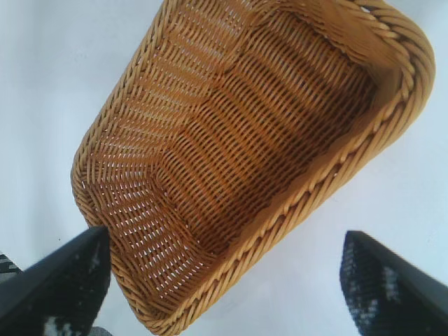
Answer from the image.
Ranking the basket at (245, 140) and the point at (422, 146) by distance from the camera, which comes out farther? The basket at (245, 140)
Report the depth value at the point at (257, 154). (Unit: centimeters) 31.5 cm
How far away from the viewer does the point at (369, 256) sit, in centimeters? 10.2 cm
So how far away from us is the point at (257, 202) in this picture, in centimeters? 31.5 cm
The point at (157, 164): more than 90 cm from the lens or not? No
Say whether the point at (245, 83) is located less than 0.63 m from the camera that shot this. Yes
